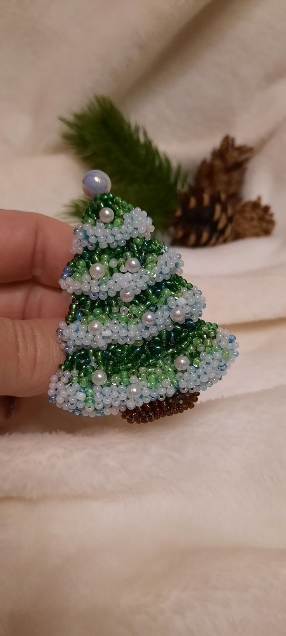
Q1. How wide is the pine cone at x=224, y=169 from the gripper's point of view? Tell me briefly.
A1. 21 mm or so.

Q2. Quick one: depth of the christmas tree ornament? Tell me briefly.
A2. 116 mm.

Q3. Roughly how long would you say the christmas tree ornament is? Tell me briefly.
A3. 56 mm.

